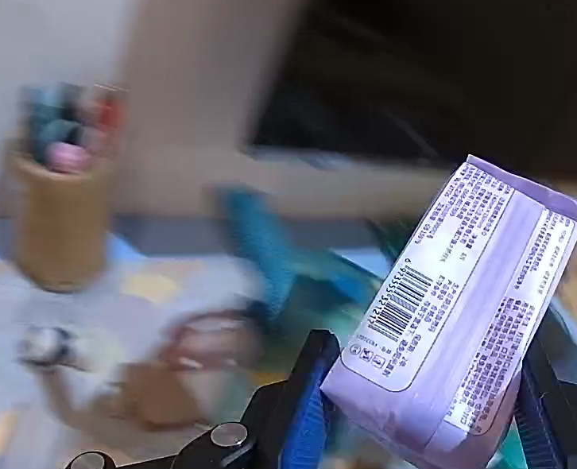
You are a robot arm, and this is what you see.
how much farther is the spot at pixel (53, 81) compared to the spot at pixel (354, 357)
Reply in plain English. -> It's 245 mm deeper.
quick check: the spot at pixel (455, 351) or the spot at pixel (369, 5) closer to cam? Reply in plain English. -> The spot at pixel (455, 351) is the nearer one.
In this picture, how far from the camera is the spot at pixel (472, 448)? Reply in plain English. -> It's about 96 mm away.
